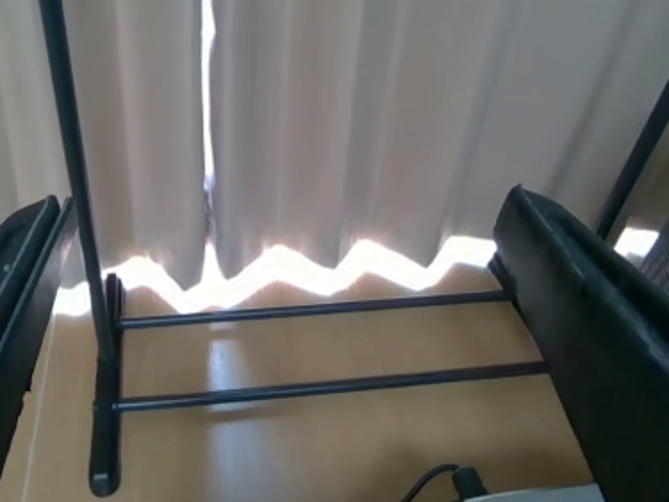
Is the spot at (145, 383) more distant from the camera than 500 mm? Yes.
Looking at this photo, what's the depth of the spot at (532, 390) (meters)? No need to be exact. It's 0.99 m away.
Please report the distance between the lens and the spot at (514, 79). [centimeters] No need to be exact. Close to 97 cm.
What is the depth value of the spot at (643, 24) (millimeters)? Depth: 923 mm.
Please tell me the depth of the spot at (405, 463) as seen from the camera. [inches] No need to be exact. That's 34 in.
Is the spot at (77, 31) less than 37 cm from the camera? No.
